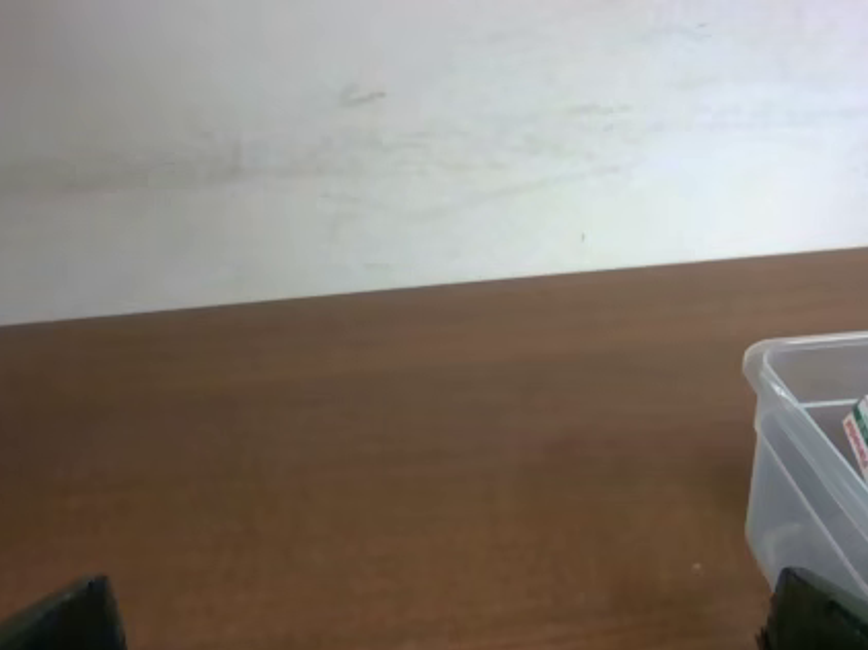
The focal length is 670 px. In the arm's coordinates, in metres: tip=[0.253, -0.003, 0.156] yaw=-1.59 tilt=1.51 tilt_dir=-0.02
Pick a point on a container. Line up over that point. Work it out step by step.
Container: at (821, 527)
Spot straight below the gripper: below the image
Gap right in the image ~ 0.128 m
Gap up in the image ~ 0.113 m
Image right, in the arm's axes = (cos(yaw), sin(yaw)) = (cos(-1.59), sin(-1.59)) = (-0.019, -1.000)
Image up, in the arm's axes = (-sin(yaw), cos(yaw)) = (1.000, -0.019)
Move = gap right * image right + gap up * image up = 0.128 * (-0.019, -1.000) + 0.113 * (1.000, -0.019) = (0.111, -0.130) m
Goal = tip + move = (0.253, -0.003) + (0.111, -0.130) = (0.364, -0.133) m
Length of the move = sqrt(0.111**2 + (-0.130)**2) = 0.171 m
Lined up to begin with (within 0.02 m)? 0.171 >= 0.02, so no
